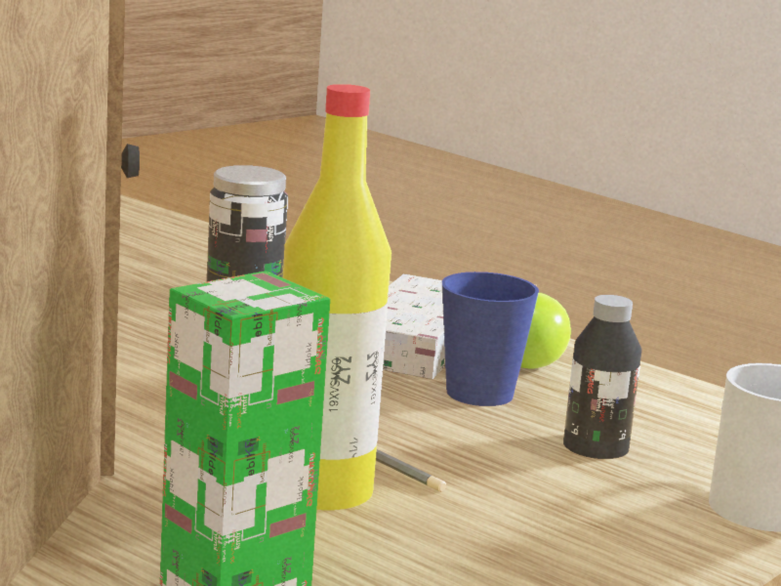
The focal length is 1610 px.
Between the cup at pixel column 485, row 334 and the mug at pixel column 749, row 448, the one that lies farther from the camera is the cup.
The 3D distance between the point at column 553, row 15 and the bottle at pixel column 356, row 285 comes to 3.701 m.
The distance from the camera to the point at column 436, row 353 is 1.435 m.
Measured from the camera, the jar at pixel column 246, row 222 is 1.536 m away.
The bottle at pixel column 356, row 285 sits 1.117 m from the camera.
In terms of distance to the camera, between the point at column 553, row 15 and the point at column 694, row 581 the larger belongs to the point at column 553, row 15.
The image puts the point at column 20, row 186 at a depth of 0.965 m.
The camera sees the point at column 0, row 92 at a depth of 0.919 m.
